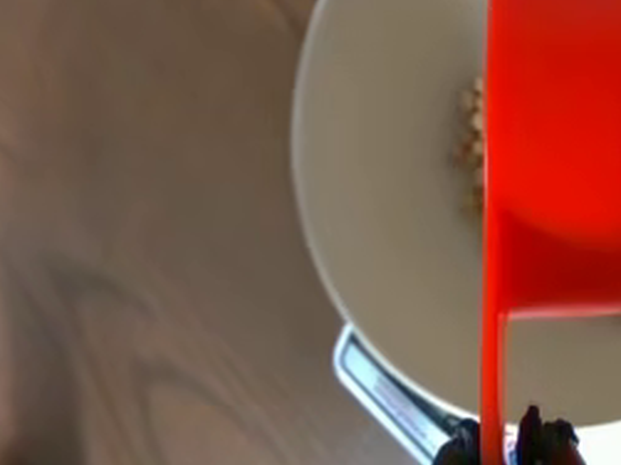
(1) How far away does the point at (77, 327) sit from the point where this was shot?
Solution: around 53.3 cm
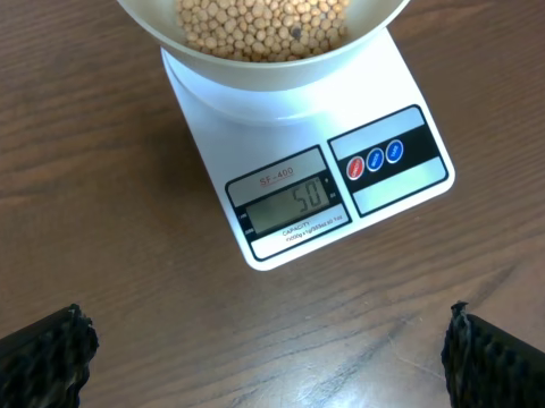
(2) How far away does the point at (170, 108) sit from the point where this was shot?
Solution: around 26.7 cm
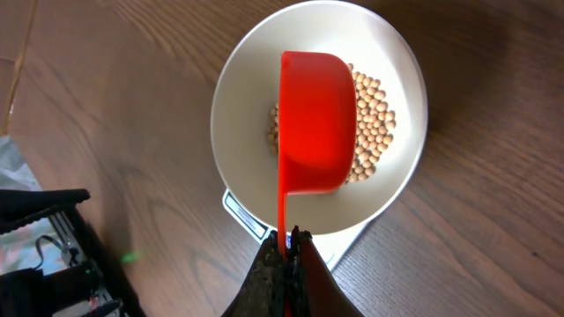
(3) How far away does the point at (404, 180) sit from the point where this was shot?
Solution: around 16.8 cm
